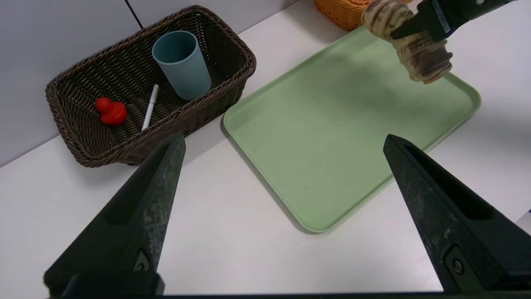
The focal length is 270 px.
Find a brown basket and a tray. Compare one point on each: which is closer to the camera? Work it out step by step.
Brown basket: at (228, 89), depth ≈ 39.9 cm
Tray: at (332, 137), depth ≈ 44.7 cm
Compare the depths: 39.9 < 44.7
Answer: brown basket
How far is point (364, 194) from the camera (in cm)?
39.8
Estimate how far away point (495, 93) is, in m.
0.453
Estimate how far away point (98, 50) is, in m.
0.438
